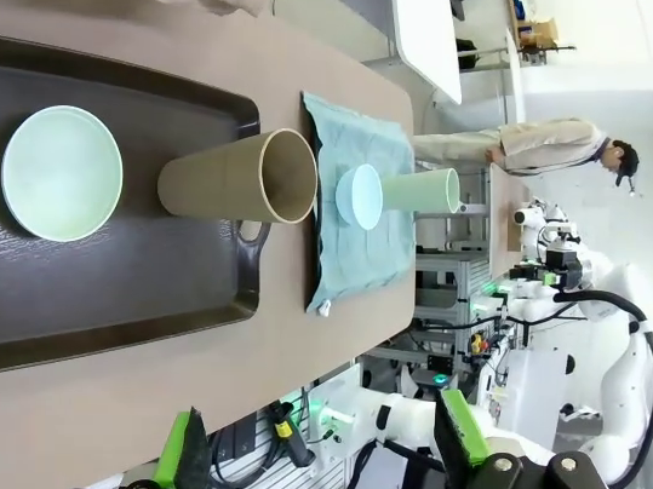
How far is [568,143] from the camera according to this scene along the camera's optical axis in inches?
89.30

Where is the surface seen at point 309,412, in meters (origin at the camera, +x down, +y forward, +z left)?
(0.395, 0.986, 0.037)

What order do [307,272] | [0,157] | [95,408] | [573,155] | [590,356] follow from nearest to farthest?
[0,157], [95,408], [307,272], [573,155], [590,356]

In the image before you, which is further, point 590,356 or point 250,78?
point 590,356

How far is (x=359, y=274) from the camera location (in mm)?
855

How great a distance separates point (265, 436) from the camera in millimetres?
891

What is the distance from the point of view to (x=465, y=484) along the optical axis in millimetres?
113

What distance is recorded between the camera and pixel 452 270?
241.7cm

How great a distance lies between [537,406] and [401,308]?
142.2 centimetres

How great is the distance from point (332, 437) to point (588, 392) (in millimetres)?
4230

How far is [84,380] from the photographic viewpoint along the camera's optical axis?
0.404 meters

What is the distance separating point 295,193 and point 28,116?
28.1cm

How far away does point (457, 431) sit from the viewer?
0.128m

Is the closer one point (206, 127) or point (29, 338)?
point (29, 338)

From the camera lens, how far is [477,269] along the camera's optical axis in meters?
2.468

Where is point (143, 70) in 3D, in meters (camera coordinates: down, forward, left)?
(-0.190, 0.424, 0.196)

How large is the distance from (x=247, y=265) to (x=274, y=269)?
9.0 cm

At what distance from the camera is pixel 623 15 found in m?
3.421

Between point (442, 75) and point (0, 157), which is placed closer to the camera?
point (0, 157)

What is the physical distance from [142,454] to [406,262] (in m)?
0.728

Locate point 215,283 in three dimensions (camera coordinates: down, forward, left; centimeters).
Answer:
(5.4, 58.9, 15.3)

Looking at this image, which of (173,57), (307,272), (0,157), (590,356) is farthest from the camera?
(590,356)

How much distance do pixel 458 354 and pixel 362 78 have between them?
5.958ft
